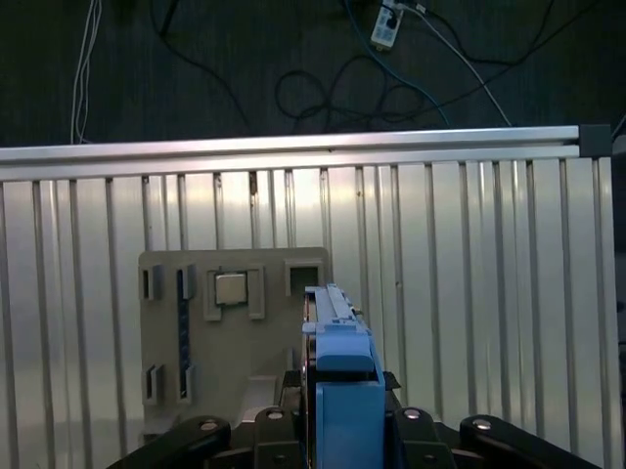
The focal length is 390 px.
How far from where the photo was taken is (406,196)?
0.44m

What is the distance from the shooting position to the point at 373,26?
1.29 metres

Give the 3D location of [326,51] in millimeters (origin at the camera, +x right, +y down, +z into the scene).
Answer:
(49, -629, 1281)

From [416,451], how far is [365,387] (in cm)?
2.8

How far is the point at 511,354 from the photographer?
446mm

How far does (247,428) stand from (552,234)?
0.45 m

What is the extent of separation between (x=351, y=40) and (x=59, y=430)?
1.30 meters

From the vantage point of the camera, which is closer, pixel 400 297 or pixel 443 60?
pixel 400 297

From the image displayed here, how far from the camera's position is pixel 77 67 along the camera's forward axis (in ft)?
4.12

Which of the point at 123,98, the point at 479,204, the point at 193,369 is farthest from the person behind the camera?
the point at 123,98

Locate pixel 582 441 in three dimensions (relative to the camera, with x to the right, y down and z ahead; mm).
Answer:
(318, 236, 450)

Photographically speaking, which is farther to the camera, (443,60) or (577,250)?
(443,60)

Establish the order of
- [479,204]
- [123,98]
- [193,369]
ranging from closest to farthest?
[193,369], [479,204], [123,98]

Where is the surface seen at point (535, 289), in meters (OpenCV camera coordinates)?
(0.261, 0.058, 0.447)

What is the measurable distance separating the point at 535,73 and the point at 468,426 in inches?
60.63

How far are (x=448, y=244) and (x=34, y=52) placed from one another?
1476 mm

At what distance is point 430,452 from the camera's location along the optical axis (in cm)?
9.4

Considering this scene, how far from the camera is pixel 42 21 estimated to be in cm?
125.7

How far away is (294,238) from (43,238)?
0.28m

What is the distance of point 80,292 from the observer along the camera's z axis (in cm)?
43.0

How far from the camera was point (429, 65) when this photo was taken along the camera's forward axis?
51.18 inches

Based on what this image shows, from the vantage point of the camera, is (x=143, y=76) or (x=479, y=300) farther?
(x=143, y=76)

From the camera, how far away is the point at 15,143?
1253mm
